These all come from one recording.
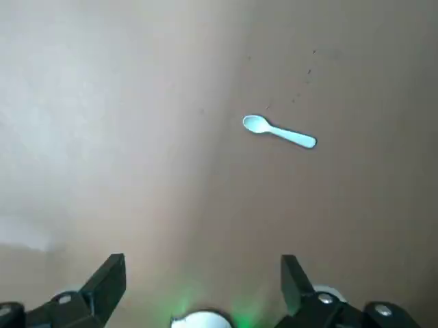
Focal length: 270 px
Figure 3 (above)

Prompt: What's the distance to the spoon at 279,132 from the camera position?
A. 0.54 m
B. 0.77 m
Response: A

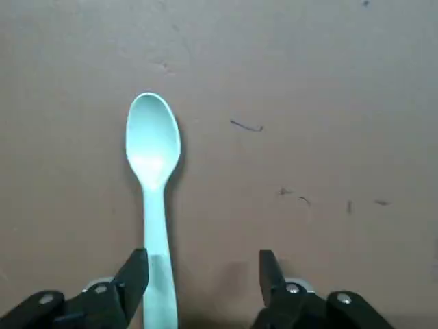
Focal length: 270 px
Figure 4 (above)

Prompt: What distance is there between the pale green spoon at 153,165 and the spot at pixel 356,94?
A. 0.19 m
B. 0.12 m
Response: B

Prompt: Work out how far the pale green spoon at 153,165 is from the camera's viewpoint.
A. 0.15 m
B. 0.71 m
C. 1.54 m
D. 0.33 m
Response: A

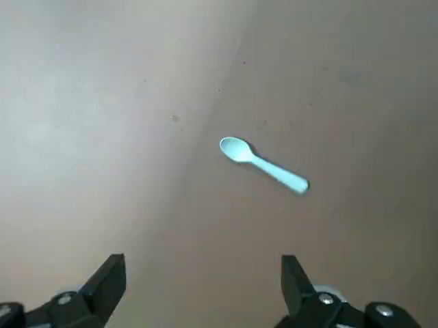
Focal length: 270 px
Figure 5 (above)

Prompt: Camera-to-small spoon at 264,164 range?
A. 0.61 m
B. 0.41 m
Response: B

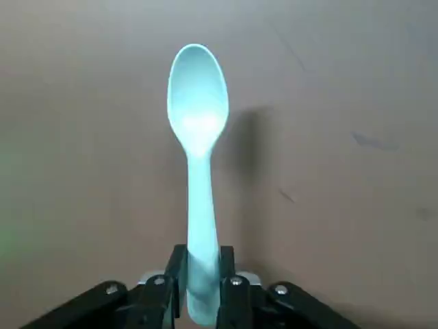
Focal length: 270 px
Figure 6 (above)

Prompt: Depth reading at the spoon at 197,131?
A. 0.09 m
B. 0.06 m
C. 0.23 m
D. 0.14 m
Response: D

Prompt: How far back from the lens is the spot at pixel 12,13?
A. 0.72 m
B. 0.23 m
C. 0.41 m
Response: B

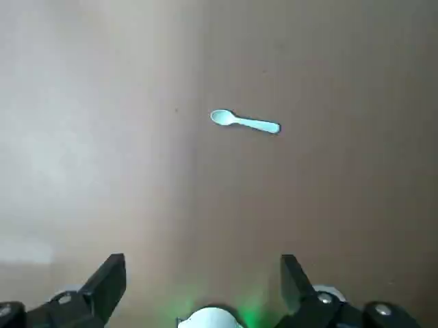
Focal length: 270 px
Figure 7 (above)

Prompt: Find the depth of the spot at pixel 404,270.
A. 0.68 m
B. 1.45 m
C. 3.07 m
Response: A

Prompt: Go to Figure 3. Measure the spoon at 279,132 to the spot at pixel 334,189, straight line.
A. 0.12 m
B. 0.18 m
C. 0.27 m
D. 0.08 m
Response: B

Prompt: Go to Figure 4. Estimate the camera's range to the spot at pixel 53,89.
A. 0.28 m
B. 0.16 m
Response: B

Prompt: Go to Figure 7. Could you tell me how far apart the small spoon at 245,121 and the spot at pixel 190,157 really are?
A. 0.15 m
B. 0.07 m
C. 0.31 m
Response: A

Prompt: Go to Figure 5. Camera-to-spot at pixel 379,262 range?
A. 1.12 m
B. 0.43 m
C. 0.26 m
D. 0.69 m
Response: B

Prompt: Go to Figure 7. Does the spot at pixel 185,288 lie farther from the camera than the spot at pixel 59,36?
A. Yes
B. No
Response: A

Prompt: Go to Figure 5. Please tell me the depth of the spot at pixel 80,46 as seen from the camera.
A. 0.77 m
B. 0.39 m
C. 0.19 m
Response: B

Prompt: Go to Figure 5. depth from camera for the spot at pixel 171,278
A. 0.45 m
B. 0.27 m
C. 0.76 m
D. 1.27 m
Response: A

